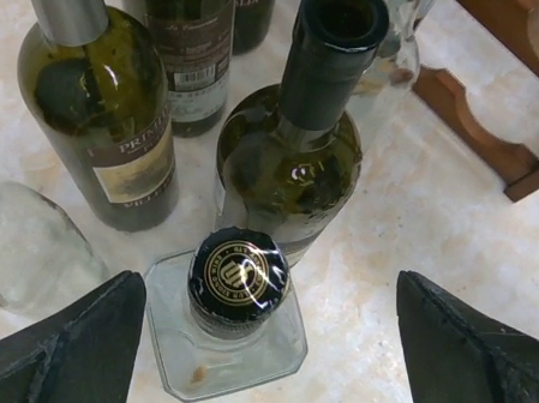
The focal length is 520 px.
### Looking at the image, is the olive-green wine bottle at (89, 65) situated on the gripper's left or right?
Left

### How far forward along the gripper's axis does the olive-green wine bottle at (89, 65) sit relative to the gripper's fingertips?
0.122 meters

